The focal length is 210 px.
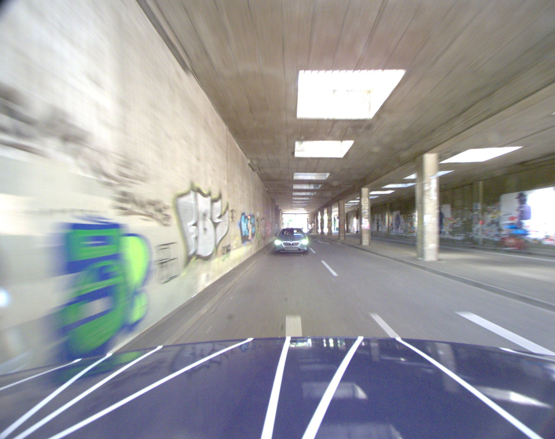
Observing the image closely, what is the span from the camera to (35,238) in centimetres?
190

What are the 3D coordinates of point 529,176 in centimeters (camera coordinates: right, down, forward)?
(1413, -242, 1137)

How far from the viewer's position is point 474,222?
14771mm

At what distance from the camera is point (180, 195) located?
4317 mm

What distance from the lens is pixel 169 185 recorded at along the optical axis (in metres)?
3.91

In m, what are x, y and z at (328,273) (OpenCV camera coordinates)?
(1.84, 1.94, 7.52)

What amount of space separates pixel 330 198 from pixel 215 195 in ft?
65.7

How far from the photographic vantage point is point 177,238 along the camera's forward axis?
4.11 meters

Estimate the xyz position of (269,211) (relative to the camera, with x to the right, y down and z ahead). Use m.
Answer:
(-0.71, -0.76, 21.05)

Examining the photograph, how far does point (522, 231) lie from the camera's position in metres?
9.72

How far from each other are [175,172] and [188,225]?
106 centimetres

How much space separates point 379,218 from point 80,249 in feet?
113

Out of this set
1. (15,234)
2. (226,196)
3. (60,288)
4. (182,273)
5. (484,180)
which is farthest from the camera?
(484,180)

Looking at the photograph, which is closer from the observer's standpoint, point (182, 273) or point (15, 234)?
point (15, 234)

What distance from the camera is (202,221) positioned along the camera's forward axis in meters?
5.31

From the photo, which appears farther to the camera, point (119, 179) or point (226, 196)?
point (226, 196)

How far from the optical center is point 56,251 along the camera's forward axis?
6.73ft

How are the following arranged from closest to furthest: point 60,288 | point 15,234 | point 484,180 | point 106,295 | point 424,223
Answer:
point 15,234 → point 60,288 → point 106,295 → point 424,223 → point 484,180

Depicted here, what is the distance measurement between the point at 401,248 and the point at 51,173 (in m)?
16.6

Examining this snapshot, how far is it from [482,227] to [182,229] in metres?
18.9

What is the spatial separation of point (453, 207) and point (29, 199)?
22504 millimetres

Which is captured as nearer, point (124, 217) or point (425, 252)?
point (124, 217)

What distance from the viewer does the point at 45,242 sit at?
1.97 m
